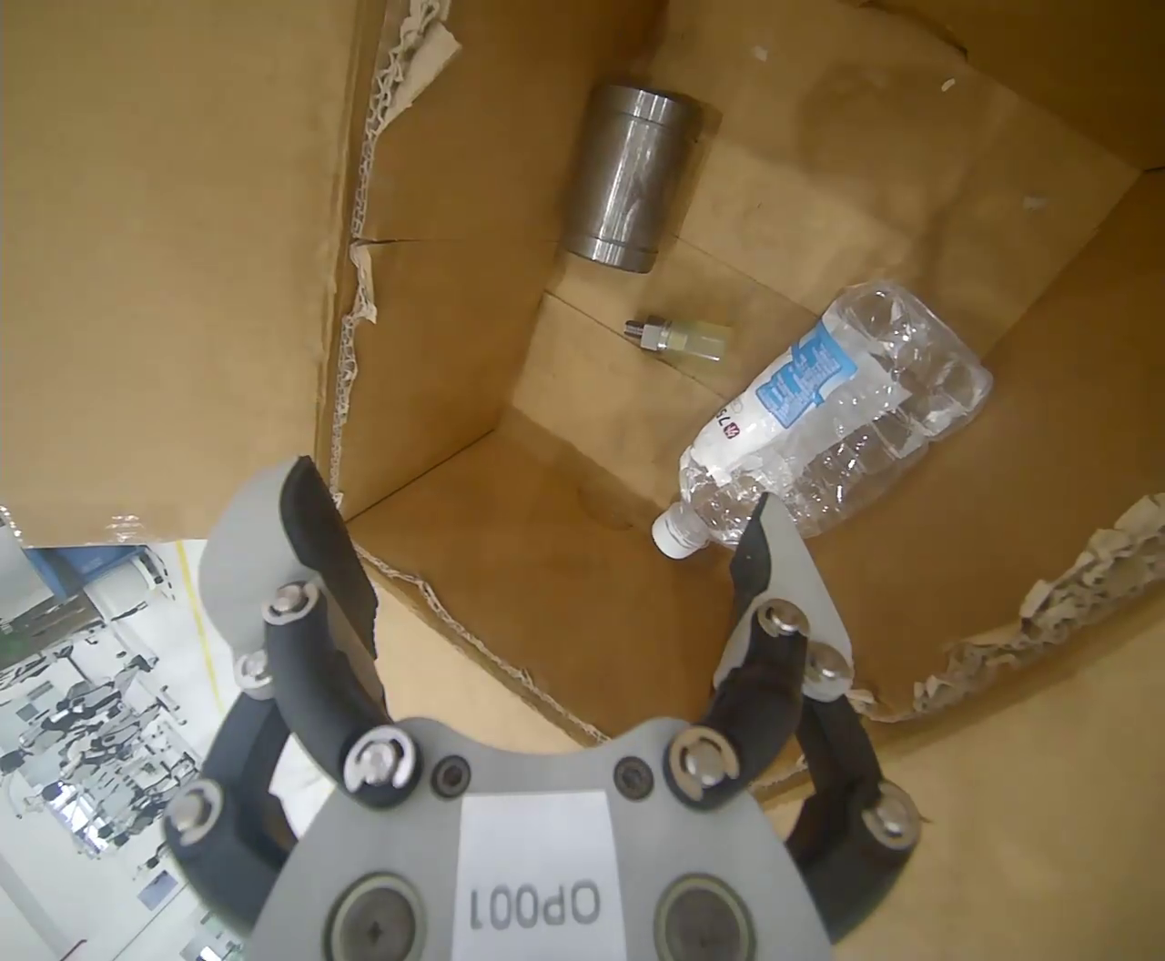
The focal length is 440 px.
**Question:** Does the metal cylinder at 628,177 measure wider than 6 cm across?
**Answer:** no

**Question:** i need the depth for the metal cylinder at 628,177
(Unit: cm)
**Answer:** Approximately 19.2 cm.

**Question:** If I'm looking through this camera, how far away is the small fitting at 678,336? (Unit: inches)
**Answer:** 9.6 in.

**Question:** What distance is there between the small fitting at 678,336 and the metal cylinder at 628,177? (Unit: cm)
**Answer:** Close to 8.4 cm.

